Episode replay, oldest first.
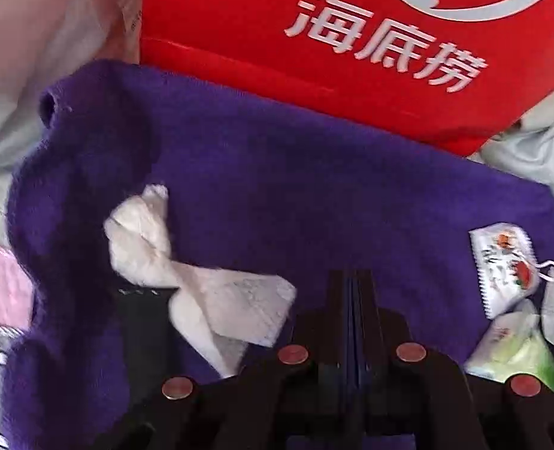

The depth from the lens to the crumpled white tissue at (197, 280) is 0.159 m.
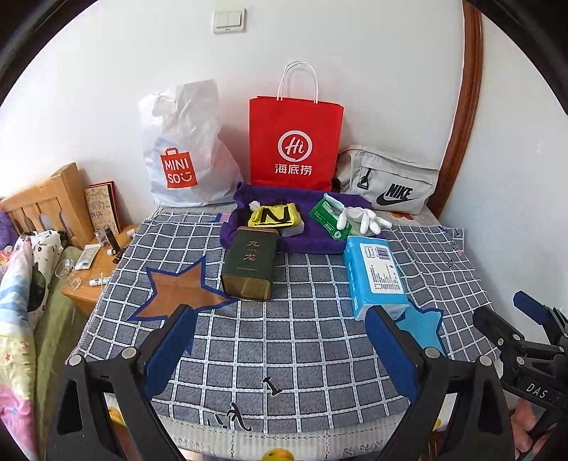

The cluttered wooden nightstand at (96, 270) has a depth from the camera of 0.558 m.
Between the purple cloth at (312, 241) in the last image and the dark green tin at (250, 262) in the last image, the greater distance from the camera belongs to the purple cloth.
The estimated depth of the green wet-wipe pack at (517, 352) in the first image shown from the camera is 0.180 m.
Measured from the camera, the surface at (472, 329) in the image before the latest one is 0.206 m away.
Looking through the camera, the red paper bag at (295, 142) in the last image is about 0.492 m away.
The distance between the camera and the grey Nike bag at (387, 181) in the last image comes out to 0.543 m.
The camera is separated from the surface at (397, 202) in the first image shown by 0.218 m.
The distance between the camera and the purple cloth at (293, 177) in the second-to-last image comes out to 0.198 m.
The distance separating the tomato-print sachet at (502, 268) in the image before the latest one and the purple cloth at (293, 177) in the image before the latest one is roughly 0.162 m.
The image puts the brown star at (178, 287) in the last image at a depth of 0.359 m.
